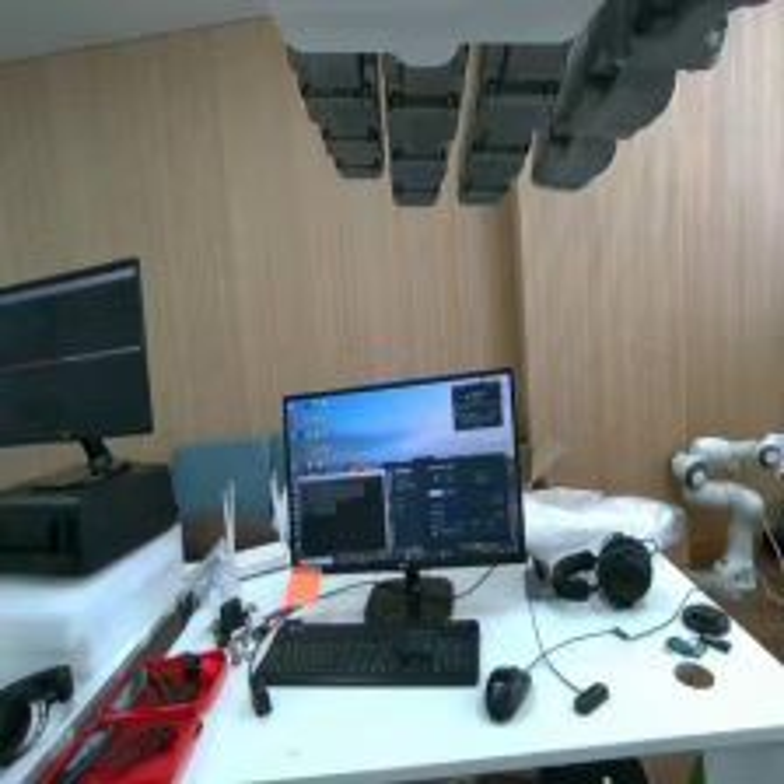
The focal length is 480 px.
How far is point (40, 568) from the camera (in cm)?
110.5
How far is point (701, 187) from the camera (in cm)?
250.6
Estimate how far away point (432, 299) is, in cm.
271.2
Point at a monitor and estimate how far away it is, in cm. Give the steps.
Position in the image: (411, 477)
Edges: (292, 505), (519, 488)
Size in the image = √((519 - 292)² + (505 - 488)²) = 228 px
Physical size ≈ 52.6 cm
Depth = focal length × physical size / size in the image = 480 × 52.6 / 228 = 110.7 cm
